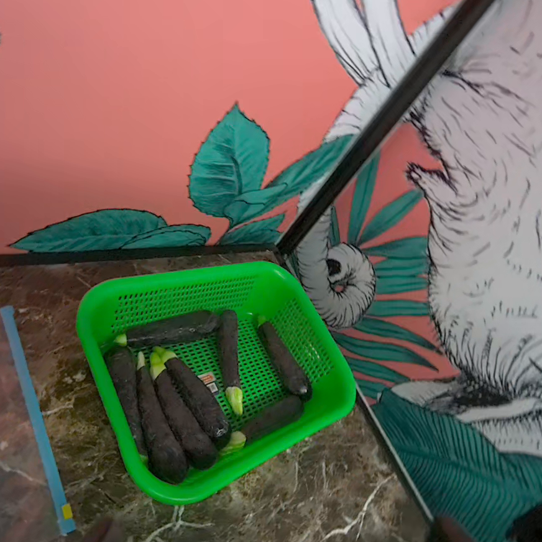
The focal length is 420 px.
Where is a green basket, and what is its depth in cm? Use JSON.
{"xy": [255, 290], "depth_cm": 73.5}
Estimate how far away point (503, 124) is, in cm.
64.4
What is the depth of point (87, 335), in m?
0.466
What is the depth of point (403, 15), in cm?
62.8
